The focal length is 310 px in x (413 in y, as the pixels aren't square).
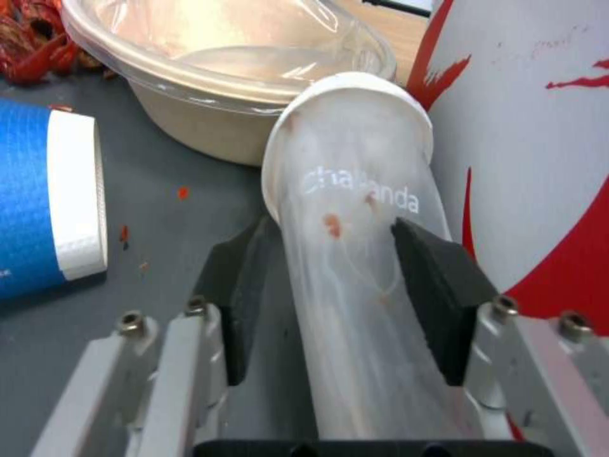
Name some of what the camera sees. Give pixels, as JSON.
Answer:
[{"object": "clear plastic cup", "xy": [355, 254]}]

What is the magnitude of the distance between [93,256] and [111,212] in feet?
0.13

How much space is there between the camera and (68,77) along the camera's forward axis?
0.23m

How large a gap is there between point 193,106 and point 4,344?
0.12m

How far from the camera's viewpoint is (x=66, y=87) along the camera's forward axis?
21.9 centimetres

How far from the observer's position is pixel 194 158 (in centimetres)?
20.4

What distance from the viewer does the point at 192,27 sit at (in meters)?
0.27

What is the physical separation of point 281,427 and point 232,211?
0.318 ft

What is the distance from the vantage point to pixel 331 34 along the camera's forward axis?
26.7 cm

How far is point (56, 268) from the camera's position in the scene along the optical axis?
129 mm

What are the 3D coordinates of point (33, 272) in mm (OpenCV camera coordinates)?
(-111, 14, 124)

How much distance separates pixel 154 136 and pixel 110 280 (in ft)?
0.29

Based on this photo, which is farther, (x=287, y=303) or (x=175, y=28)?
(x=175, y=28)

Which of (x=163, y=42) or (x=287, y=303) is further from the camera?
(x=163, y=42)

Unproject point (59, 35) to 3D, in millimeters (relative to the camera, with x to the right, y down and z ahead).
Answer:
(-196, -115, 242)

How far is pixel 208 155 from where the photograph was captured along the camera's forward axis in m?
0.21

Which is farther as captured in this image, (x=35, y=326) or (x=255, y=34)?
(x=255, y=34)

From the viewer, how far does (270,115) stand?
0.18 metres
